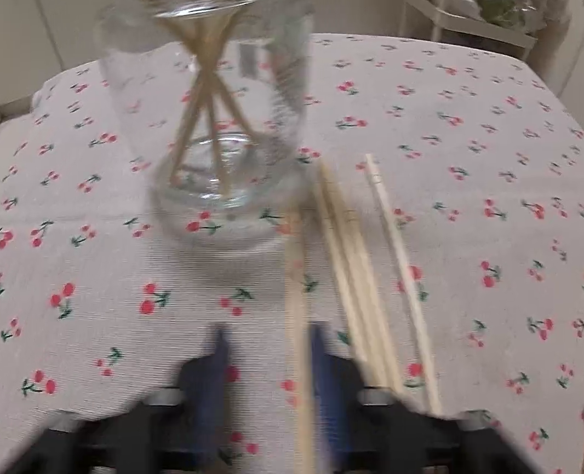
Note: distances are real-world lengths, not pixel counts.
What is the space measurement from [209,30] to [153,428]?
0.111 metres

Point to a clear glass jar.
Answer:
[213, 110]

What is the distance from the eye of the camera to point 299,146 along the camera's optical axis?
0.615 ft

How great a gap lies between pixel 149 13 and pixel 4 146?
1.229 m

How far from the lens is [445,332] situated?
130 mm

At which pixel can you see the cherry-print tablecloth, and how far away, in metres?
[486, 121], 0.214 metres

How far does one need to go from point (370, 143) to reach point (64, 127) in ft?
0.690

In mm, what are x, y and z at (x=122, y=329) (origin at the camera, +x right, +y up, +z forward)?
(-69, -38, 124)

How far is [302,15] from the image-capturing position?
0.108 meters

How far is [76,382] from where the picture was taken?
0.354ft

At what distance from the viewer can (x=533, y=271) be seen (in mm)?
148

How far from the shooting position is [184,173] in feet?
0.477

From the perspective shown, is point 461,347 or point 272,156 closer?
point 461,347

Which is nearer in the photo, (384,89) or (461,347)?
(461,347)

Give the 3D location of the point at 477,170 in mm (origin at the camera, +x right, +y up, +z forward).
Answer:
(116, 42, 185)

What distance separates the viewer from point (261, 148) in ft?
0.459

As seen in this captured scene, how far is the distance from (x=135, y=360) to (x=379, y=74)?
249 mm

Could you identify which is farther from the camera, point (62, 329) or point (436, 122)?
point (436, 122)

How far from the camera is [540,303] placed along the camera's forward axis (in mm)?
137
